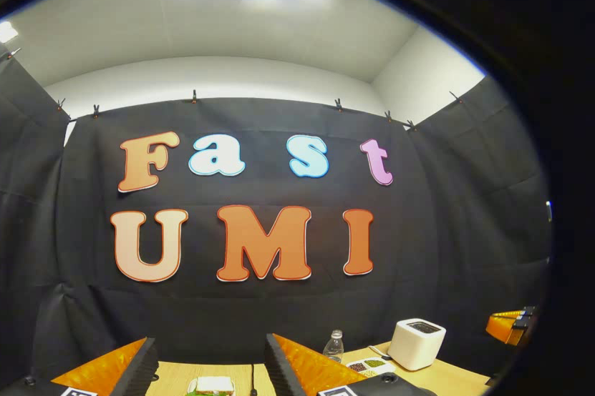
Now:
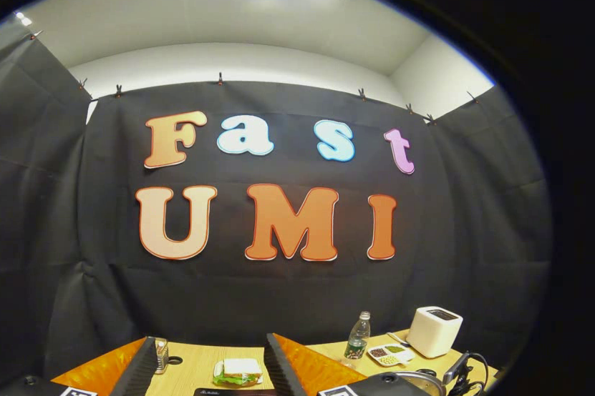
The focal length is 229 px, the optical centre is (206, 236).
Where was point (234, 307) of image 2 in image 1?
[209, 326]
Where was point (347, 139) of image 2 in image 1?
[321, 153]
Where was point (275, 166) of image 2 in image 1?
[246, 186]
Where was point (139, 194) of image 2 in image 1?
[113, 218]
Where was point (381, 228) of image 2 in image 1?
[358, 243]
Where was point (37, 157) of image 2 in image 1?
[16, 182]
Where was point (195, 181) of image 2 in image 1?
[167, 204]
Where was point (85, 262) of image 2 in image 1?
[65, 284]
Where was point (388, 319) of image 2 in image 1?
[370, 332]
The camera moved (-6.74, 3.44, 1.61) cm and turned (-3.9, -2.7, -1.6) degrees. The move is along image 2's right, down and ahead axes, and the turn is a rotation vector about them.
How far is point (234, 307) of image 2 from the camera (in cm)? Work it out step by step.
Same point in image 1: (209, 326)
Lens distortion: too large to triangulate
Depth ≈ 82.2 cm
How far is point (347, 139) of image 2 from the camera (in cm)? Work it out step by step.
Same point in image 1: (321, 153)
Lens distortion: too large to triangulate
Depth ≈ 79.3 cm
